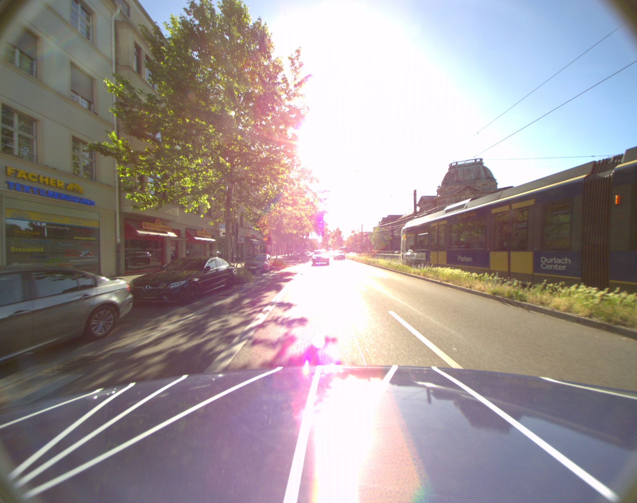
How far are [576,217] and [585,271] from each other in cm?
125

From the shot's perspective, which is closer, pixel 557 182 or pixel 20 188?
pixel 557 182

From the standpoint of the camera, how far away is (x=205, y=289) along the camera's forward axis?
7.89 metres

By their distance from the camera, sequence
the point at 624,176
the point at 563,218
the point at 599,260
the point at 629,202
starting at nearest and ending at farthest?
1. the point at 624,176
2. the point at 599,260
3. the point at 563,218
4. the point at 629,202

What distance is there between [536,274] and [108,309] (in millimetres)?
10202

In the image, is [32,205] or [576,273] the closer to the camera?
[576,273]

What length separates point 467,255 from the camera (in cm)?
896

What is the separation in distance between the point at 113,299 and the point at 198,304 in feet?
10.2

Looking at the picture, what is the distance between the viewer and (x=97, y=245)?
11316mm

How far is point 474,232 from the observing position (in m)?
8.57

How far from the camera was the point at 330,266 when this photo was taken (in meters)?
21.5

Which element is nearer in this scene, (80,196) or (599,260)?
(599,260)

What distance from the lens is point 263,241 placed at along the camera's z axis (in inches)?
1692

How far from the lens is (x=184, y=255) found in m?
18.4

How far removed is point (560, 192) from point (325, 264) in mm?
19767

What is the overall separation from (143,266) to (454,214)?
69.0 feet

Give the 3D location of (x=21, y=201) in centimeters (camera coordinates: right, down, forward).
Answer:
(-1132, -200, 848)

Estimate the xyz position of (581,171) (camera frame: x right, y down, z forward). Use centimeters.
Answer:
(621, -196, 531)

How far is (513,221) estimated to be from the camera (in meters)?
6.82

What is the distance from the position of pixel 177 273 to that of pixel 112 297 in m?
3.17

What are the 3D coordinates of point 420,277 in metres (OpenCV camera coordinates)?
(4.83, 1.12, 10.78)

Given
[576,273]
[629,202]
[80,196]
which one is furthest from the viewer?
[80,196]

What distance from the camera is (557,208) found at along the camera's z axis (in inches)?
221
